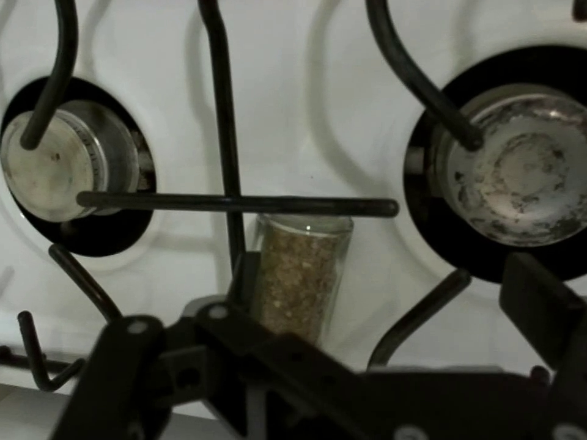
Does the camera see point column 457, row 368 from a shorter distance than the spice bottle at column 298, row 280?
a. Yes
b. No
b

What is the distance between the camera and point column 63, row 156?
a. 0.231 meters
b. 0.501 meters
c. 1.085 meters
a

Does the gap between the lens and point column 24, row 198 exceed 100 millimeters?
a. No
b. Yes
b

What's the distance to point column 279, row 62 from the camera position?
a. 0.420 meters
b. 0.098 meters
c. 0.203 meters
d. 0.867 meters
c

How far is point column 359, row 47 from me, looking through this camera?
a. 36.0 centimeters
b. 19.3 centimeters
b

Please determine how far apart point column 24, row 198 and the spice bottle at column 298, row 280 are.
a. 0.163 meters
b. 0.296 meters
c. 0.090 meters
a

